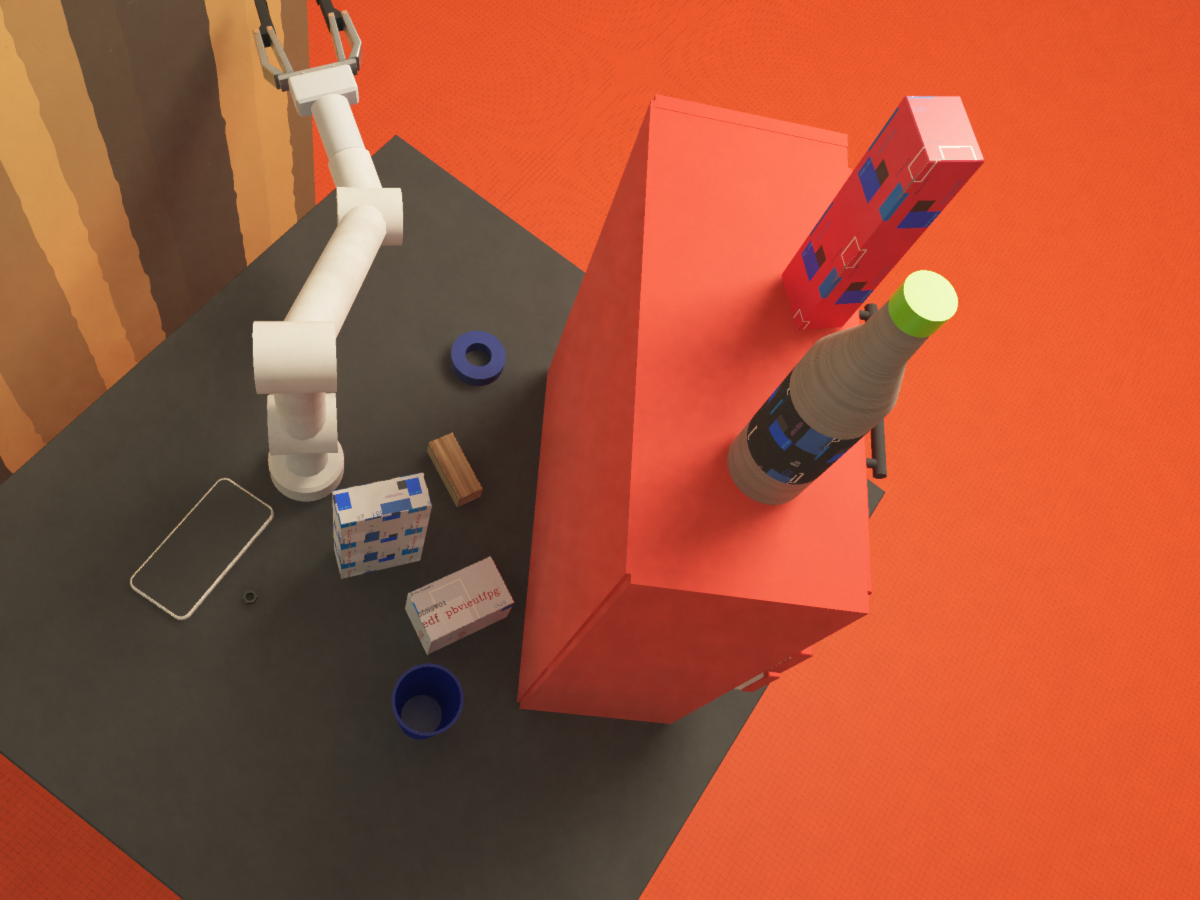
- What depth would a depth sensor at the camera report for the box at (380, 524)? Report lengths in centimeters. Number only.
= 100.5
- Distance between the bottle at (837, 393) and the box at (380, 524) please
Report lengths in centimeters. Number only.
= 54.6
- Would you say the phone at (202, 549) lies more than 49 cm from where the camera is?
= yes
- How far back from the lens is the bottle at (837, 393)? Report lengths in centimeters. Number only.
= 59.6
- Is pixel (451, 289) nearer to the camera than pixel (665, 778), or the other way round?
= pixel (665, 778)
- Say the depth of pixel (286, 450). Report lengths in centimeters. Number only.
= 104.5
